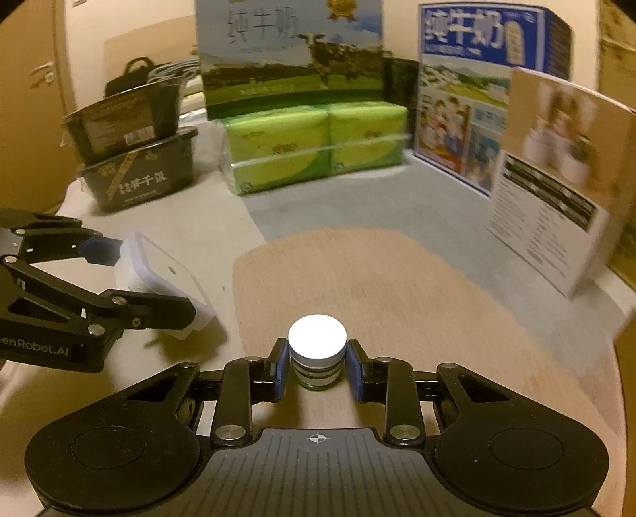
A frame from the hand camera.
the tan mat at pixel [398, 286] depth value ... 224 millimeters
the small white-lidded jar at pixel [317, 350] depth value ... 126 millimeters
the surface at [467, 124] depth value ... 334 millimeters
the surface at [350, 348] depth value ... 125 millimeters
the surface at [260, 221] depth value ... 306 millimeters
the surface at [374, 352] depth value ... 179 millimeters
distance between the small white-lidded jar at pixel [317, 350] and the tan mat at pixel [398, 286] ... 118 millimeters
measured distance the surface at [467, 124] to the surface at [350, 348] ... 372 millimeters
